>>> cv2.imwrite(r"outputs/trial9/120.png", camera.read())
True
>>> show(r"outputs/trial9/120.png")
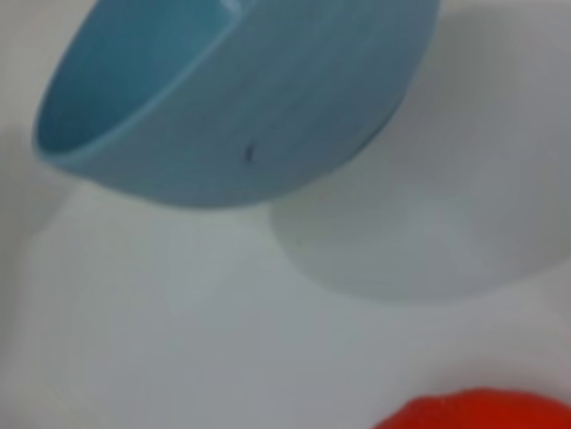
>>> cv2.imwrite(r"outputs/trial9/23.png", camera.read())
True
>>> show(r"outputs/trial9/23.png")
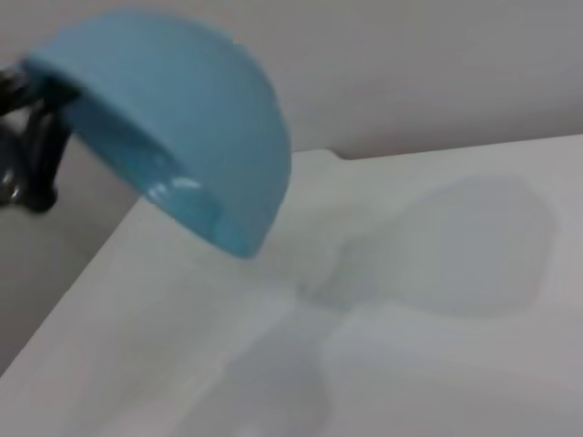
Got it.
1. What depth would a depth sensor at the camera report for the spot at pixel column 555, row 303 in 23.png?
33.8 centimeters
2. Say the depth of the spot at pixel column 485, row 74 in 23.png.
47.7 centimeters
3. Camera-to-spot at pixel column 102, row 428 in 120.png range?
28.1 centimeters
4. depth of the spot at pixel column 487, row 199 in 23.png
43.0 centimeters
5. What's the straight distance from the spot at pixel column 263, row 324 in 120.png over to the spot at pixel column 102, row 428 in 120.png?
7.7 centimeters
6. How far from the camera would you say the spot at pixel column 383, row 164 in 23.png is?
54.9 centimeters
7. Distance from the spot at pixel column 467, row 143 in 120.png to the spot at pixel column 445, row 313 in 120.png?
7.4 centimeters
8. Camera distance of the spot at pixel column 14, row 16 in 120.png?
56.1 centimeters
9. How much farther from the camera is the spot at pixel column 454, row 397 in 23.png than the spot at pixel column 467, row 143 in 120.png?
5.5 centimeters
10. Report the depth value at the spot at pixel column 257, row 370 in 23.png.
45.7 centimeters
